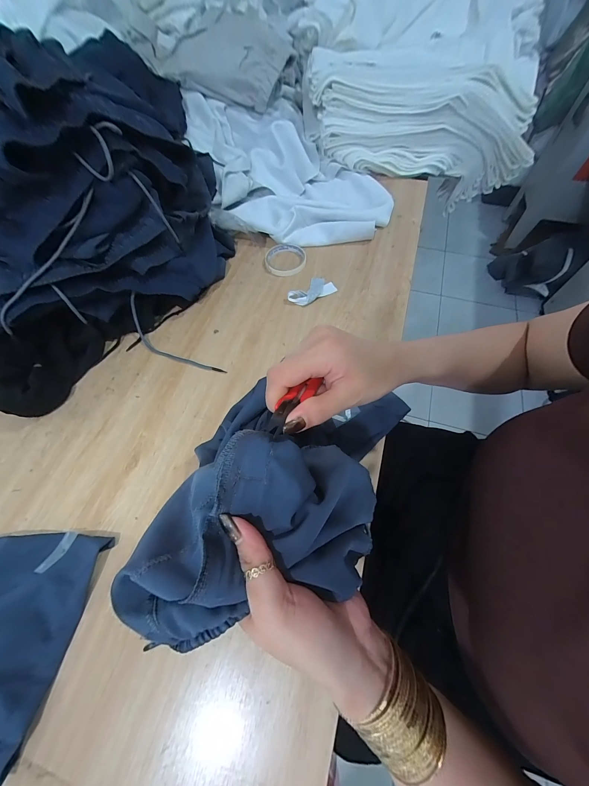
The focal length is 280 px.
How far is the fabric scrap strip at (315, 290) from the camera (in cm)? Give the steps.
Edge pixels: (288, 302), (331, 282)
Actual size ≈ 9.4 cm
Apparent size = √((331 - 288)² + (302 - 282)²) = 47 px
Depth = focal length × actual size / apparent size = 280 × 9.4 / 47 = 56.0 cm
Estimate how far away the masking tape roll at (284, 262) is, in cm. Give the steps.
Edge pixels: (264, 260), (306, 260)
Actual size ≈ 9.1 cm
Apparent size = 306 - 264 = 42 px
Depth = focal length × actual size / apparent size = 280 × 9.1 / 42 = 60.7 cm
